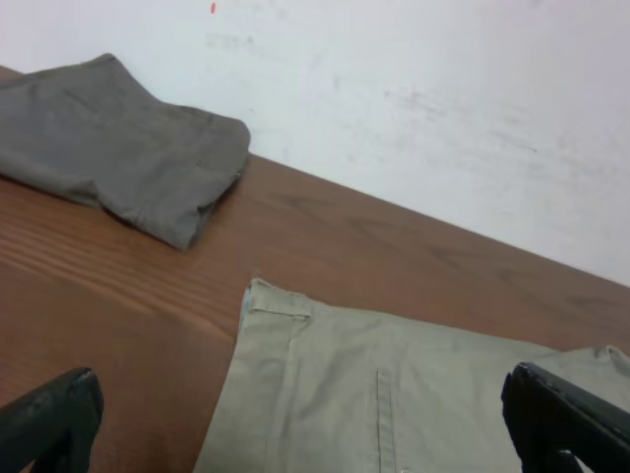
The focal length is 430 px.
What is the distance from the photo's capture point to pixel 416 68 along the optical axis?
52.9 cm

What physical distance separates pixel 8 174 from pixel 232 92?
29.0 centimetres

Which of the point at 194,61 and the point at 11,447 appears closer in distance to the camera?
the point at 11,447

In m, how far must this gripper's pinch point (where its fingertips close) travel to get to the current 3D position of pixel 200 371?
0.212

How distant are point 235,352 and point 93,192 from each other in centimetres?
20.0

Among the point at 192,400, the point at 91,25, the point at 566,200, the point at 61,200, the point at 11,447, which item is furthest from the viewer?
the point at 566,200

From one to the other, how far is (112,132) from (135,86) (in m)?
0.120

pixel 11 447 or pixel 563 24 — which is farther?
pixel 563 24

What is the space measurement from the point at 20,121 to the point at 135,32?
0.207 meters

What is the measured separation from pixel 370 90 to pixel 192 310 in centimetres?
36.9

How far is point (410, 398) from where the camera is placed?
0.327 meters

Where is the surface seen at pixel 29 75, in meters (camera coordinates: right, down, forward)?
(-0.342, -0.192, 0.496)

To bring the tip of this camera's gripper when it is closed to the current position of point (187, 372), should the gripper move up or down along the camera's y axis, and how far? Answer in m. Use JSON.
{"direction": "down", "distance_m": 0.057}

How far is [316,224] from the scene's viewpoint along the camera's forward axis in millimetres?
502

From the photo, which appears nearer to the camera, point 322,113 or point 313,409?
point 313,409

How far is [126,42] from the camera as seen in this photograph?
0.549 m

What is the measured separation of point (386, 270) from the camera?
1.541 ft

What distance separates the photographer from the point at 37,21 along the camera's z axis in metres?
0.547

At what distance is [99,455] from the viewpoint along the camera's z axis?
0.222 metres

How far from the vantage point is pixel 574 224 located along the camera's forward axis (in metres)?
0.610

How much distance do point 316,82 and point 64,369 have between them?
1.427 feet

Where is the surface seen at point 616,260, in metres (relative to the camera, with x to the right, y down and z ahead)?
(0.442, 0.036, 0.632)

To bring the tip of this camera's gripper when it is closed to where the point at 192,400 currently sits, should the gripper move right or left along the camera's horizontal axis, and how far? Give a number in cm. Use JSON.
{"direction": "left", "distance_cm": 7.4}

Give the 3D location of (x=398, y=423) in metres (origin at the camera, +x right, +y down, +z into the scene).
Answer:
(0.059, 0.133, 0.304)

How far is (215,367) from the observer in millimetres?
293

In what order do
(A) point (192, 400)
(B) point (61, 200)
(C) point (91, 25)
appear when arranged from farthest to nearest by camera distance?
1. (C) point (91, 25)
2. (B) point (61, 200)
3. (A) point (192, 400)

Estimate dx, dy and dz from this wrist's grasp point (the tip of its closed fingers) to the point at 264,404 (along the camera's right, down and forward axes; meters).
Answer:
(-0.030, 0.077, 0.185)
